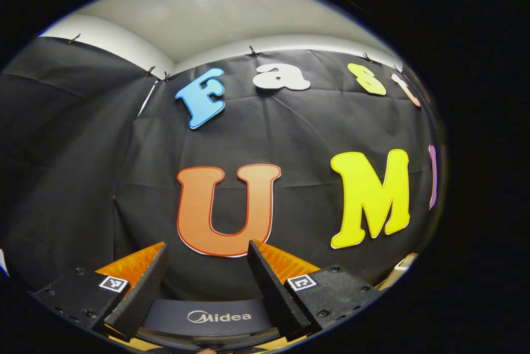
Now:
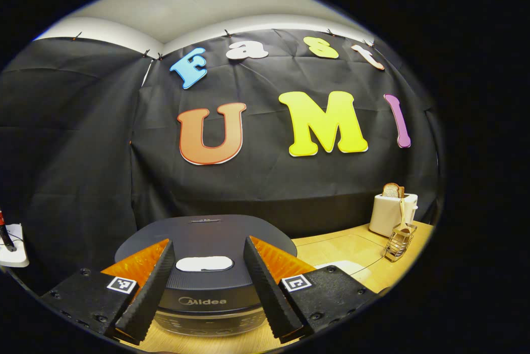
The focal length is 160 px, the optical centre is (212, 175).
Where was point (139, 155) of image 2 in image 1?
[123, 219]
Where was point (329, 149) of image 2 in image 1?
[375, 234]
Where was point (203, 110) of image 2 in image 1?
[216, 171]
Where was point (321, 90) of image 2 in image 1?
[379, 148]
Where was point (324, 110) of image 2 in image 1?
[381, 181]
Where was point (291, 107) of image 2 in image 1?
[345, 178]
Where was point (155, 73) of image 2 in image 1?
[157, 100]
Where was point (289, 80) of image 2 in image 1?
[343, 130]
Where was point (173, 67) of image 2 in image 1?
[180, 94]
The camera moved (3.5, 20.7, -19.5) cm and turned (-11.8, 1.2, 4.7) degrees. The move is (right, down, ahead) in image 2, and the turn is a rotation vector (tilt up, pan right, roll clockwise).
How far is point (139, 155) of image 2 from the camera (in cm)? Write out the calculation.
Match in image 1: (123, 219)
Lens distortion: too large to triangulate
Depth ~ 71.1 cm
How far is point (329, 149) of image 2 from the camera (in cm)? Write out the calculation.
Match in image 1: (375, 234)
Lens distortion: too large to triangulate
Depth ~ 44.8 cm
